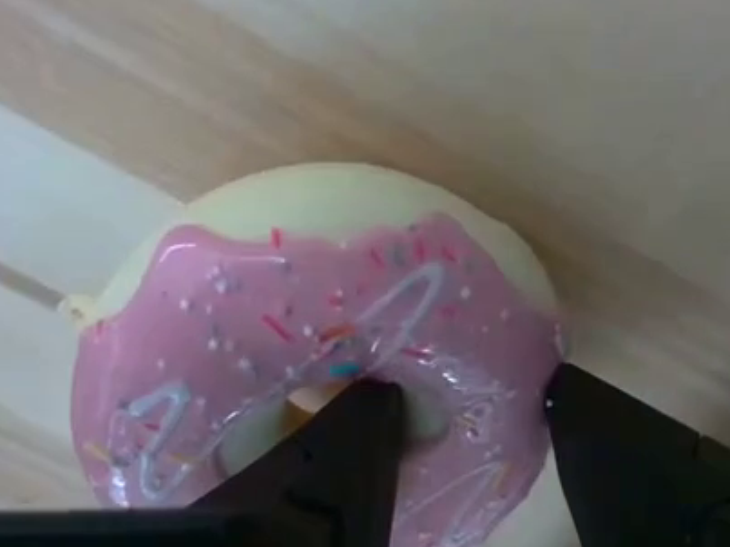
<question>dist the spot at pixel (575, 26) to the pink-iced donut near (256, 335)? (Use unknown if it's out of view.)</question>
<answer>My estimate is 0.067 meters.</answer>
<question>If I'm looking through this camera, how far away is the spot at pixel (156, 200)?</question>
<answer>About 0.121 meters from the camera.</answer>
<question>How far is it from the spot at pixel (631, 292) over to the spot at pixel (694, 355)?</question>
<answer>~0.021 meters</answer>
